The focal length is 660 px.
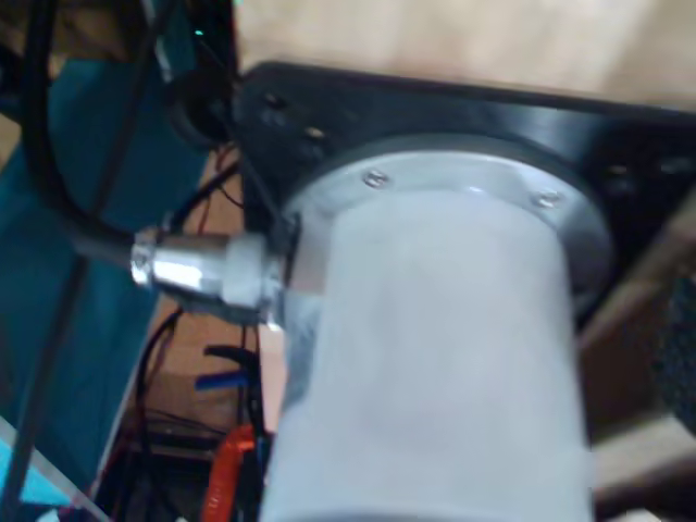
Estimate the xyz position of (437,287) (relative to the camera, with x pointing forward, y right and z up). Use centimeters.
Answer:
(18.3, 2.6, -0.6)

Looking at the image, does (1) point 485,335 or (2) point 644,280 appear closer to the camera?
(1) point 485,335

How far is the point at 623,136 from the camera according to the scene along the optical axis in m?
0.185

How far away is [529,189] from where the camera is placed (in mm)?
206

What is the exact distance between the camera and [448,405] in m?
0.162

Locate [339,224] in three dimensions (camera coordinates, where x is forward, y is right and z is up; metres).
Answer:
(0.215, -0.002, 0.013)

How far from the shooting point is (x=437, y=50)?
17.5 centimetres

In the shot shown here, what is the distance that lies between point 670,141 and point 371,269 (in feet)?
0.297

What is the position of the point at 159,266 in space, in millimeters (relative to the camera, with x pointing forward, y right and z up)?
(214, -60, 0)

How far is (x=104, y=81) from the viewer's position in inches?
44.24

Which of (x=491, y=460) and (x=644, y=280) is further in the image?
(x=644, y=280)

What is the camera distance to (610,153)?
0.191 metres

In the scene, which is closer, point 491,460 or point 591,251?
point 491,460

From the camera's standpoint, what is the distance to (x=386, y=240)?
19.8 centimetres

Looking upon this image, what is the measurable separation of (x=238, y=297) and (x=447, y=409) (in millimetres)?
88

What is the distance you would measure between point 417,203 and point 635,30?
0.242 feet

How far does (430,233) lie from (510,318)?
34 mm

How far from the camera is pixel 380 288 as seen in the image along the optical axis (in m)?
0.188

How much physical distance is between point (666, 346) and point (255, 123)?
0.409 feet

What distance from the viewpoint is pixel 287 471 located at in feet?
0.573

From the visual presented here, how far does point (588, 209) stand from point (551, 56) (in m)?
0.057
